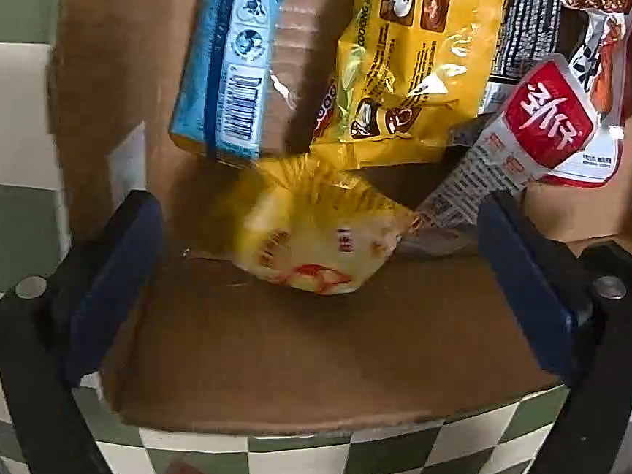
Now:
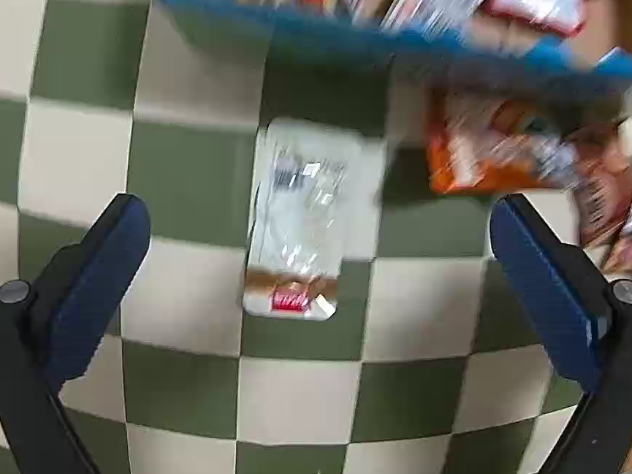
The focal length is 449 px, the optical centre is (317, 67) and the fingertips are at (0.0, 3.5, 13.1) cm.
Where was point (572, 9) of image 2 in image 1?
[608, 159]
